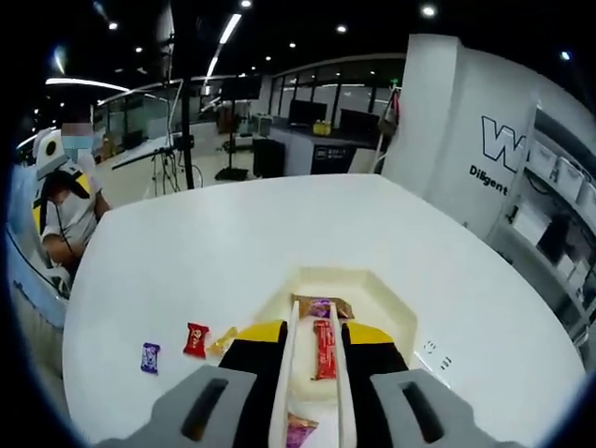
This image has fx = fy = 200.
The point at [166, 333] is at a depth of 193 millimeters.
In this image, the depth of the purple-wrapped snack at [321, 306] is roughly 241 millimeters.
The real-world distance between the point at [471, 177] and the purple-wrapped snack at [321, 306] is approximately 2382 millimeters.
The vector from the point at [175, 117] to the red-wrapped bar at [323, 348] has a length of 4997 millimeters.
